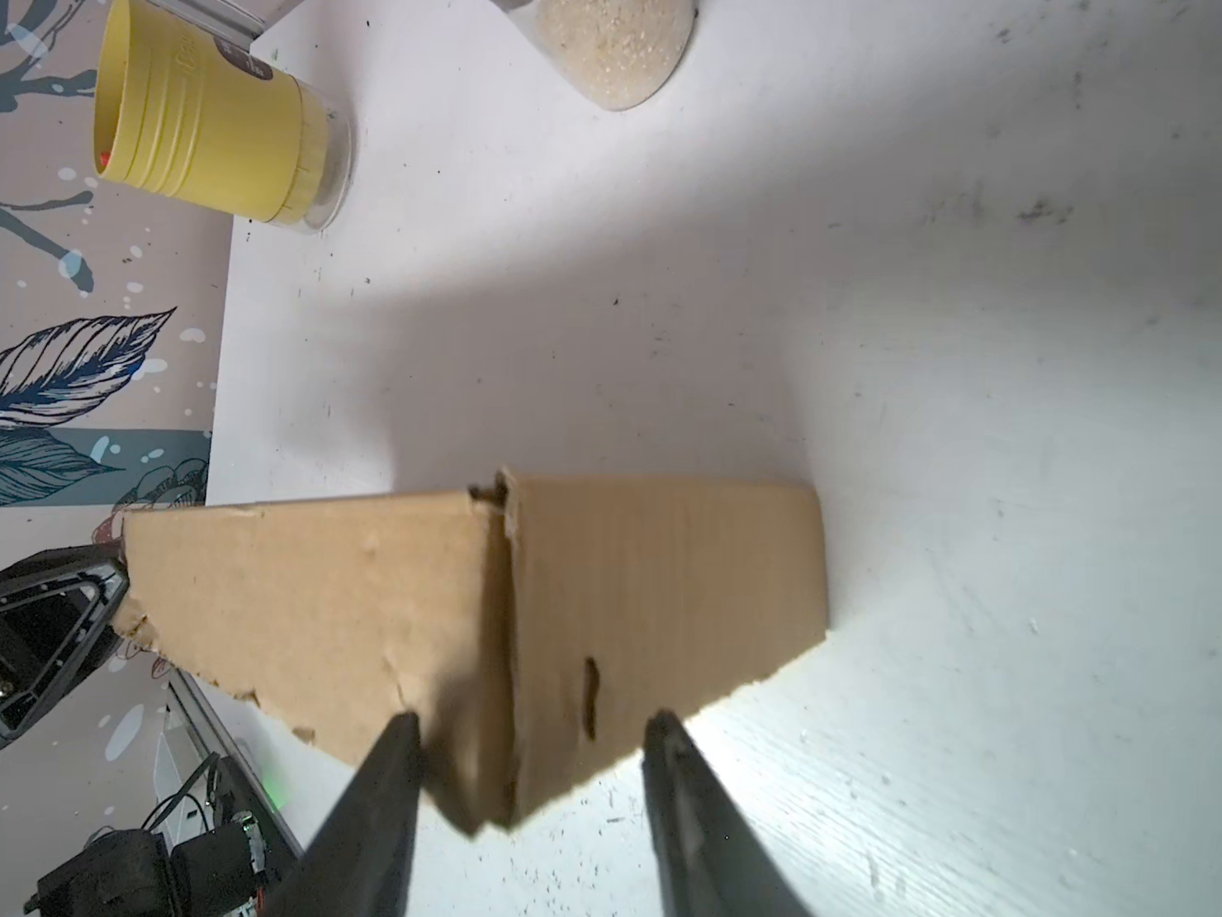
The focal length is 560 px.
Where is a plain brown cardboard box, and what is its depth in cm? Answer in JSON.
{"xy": [544, 608], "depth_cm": 9.5}
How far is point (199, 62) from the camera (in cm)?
37.2
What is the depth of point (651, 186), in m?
0.263
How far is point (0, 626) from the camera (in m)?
0.256
